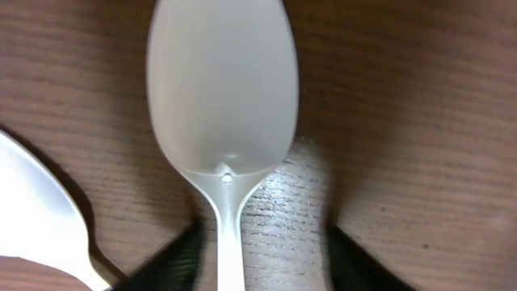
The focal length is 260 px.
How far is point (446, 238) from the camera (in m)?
0.103
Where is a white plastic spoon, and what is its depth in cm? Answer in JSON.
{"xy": [223, 69], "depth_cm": 6.3}
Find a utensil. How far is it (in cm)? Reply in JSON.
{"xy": [44, 230], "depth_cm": 9.1}
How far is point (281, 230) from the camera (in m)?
0.097
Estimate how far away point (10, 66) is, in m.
0.065
